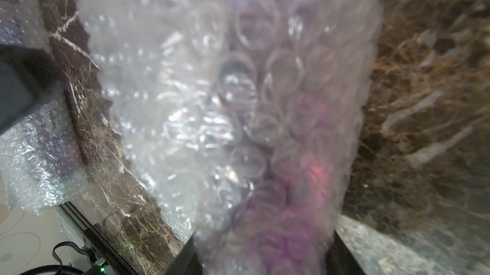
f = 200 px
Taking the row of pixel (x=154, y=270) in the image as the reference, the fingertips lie above it.
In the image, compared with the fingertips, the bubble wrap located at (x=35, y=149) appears higher.
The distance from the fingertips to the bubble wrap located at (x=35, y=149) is 311 mm.
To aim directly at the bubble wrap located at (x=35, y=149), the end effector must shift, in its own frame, down.
